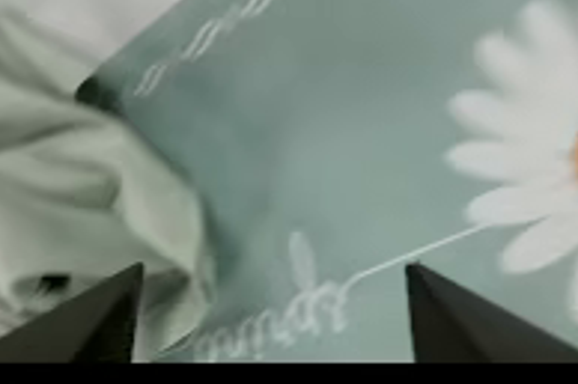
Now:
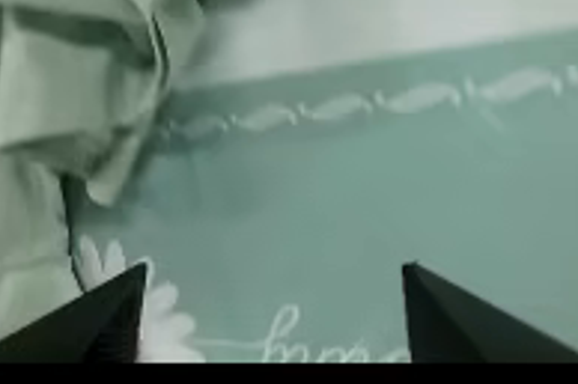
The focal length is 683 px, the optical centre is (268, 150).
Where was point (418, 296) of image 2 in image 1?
on the gripper
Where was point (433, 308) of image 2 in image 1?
on the gripper
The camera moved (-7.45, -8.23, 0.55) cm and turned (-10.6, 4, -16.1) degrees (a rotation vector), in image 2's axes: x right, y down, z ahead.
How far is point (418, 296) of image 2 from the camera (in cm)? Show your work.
In image 1: it moves with the camera, so can't triangulate
Depth by eye ~ 18.0 cm
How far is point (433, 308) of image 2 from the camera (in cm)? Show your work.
In image 1: it moves with the camera, so can't triangulate
Depth by eye ~ 16.9 cm
